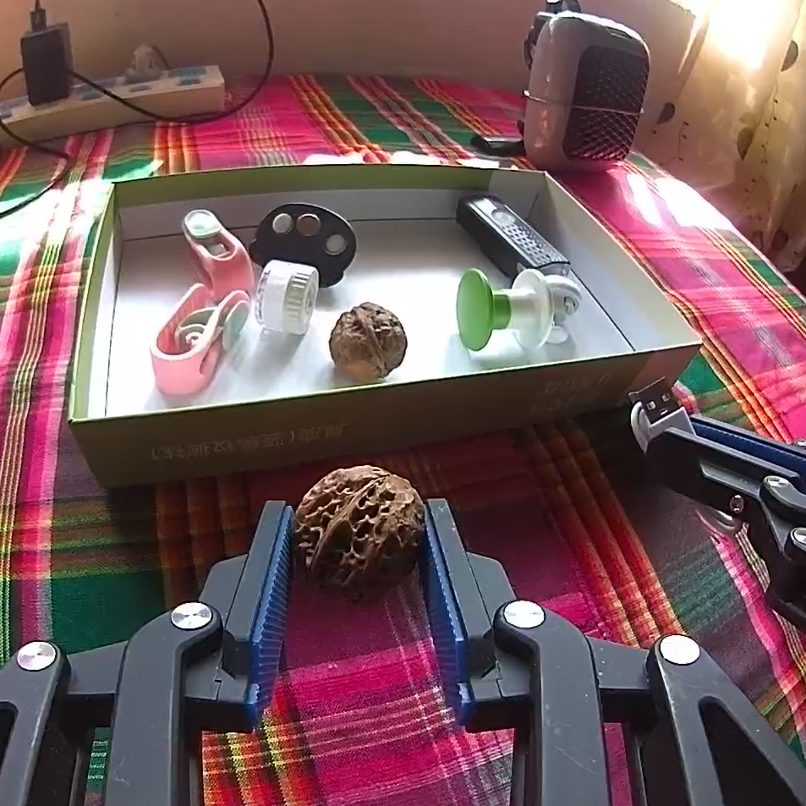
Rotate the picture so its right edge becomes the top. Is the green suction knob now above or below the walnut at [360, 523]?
Above
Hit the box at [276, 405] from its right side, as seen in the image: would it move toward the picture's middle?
No
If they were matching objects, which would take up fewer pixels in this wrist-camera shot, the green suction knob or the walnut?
The green suction knob
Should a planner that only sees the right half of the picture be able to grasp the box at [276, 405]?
No
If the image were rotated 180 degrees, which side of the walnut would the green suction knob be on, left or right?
Left
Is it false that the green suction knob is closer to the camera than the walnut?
Yes
